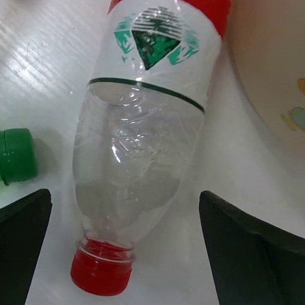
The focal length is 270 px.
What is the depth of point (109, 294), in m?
0.14
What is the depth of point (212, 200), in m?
0.12
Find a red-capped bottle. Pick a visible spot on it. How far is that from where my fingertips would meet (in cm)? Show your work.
Where the fingertips would meet: at (123, 196), depth ≈ 14.9 cm
Red-capped bottle: at (135, 164), depth ≈ 12.5 cm
Forward = object depth - fingertip depth = 12.5 - 14.9 = -2.4 cm
Right of the fingertips ≈ 0.6 cm
Down from the fingertips ≈ -1.8 cm
Total distance = sqrt(forward^2 + right^2 + down^2) = sqrt((-2.4)^2 + 0.6^2 + (-1.8)^2) = 3.1 cm
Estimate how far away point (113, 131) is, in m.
0.12
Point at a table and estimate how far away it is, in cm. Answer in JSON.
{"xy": [32, 75], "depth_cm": 16.7}
